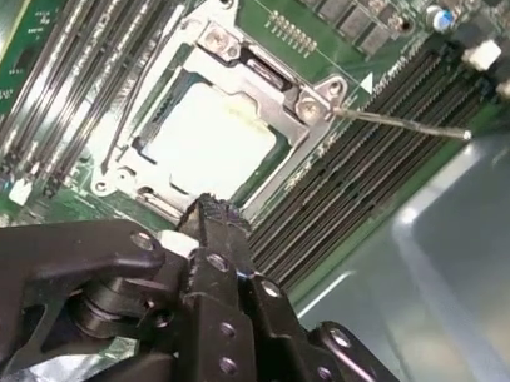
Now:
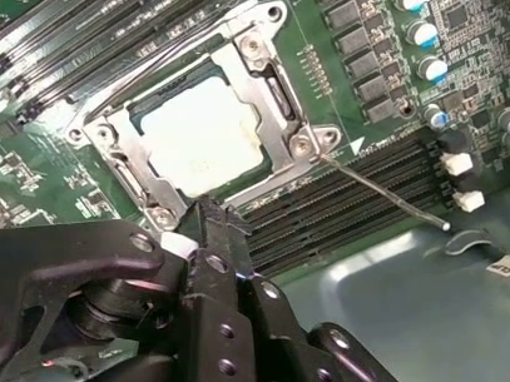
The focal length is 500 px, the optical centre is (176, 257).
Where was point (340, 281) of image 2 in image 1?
[413, 223]
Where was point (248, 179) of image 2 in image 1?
[273, 161]
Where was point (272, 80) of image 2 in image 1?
[251, 62]
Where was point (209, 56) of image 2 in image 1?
[183, 68]
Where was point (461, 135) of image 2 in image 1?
[473, 26]
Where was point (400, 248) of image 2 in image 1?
[465, 166]
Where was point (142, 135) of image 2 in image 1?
[156, 164]
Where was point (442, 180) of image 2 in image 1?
[475, 80]
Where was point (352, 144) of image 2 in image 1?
[363, 84]
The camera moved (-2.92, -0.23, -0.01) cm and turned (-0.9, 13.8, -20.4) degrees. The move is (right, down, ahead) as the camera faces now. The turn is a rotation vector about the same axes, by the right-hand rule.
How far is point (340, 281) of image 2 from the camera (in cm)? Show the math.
In image 1: (413, 223)
Lens distortion: small
With the camera's turn undone = (413, 223) rotated by (0.9, -13.8, 20.4) degrees = (279, 276)
Disparity in x = 279 - 340 = -61 px
Pixels from centre = 279 - 176 = 103 px
Depth = (focal length * move right - pixels from centre * move ahead) / disparity = (500 * (-2.92) - 103 * (-0.01)) / (-61) = (-1460 - (-1.03)) / (-61) = -1458.97 / (-61) = 23.9 cm
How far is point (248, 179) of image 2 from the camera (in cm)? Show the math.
In image 1: (273, 161)
Lens distortion: small
With the camera's turn undone = (273, 161) rotated by (0.9, -13.8, 20.4) degrees = (182, 173)
Disparity in x = 182 - 248 = -66 px
Pixels from centre = 182 - 176 = 6 px
Depth = (focal length * move right - pixels from centre * move ahead) / disparity = (500 * (-2.92) - 6 * (-0.01)) / (-66) = (-1460 - (-0.06)) / (-66) = -1459.94 / (-66) = 22.1 cm
